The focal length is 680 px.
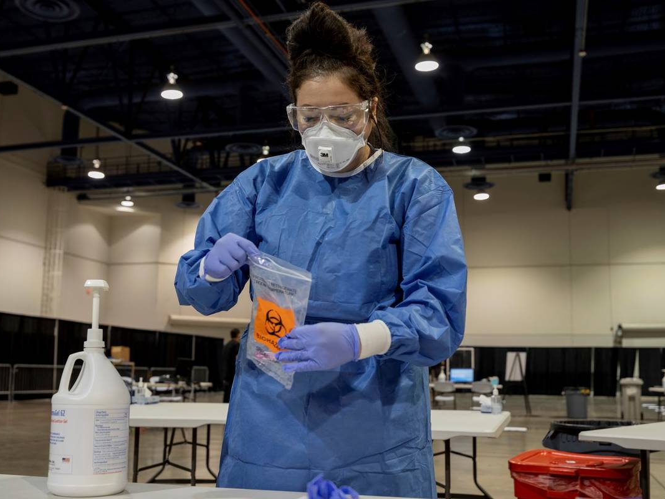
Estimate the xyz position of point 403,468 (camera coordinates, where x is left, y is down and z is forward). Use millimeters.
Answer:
(-136, 420, 1310)

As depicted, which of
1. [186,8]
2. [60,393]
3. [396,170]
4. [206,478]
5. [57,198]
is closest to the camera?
[60,393]

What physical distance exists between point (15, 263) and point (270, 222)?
60.1 feet

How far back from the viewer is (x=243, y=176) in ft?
5.03

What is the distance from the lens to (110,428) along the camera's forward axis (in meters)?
1.13

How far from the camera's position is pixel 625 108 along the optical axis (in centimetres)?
1751

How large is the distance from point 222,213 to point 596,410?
14.8 meters

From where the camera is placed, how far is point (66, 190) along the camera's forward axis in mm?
19566

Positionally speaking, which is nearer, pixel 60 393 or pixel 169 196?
pixel 60 393

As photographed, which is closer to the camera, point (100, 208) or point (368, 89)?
point (368, 89)

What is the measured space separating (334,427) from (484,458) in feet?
21.6

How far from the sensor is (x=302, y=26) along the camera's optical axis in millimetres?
1472

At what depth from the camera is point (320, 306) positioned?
133 cm

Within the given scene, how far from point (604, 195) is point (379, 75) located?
2010cm

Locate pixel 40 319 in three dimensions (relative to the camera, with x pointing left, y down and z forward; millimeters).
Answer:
(6895, 1642, 16087)

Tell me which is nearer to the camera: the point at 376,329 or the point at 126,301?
the point at 376,329

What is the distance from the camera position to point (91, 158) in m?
21.1

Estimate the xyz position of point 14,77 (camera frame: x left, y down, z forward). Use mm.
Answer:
(5626, -3044, 12019)

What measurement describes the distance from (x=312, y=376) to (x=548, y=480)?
7.96 feet

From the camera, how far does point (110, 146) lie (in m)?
21.4

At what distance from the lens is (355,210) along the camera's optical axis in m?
1.41

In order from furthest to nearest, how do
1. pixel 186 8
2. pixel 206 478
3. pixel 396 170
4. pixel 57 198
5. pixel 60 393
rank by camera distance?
1. pixel 57 198
2. pixel 186 8
3. pixel 206 478
4. pixel 396 170
5. pixel 60 393

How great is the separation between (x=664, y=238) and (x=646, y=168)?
209 centimetres
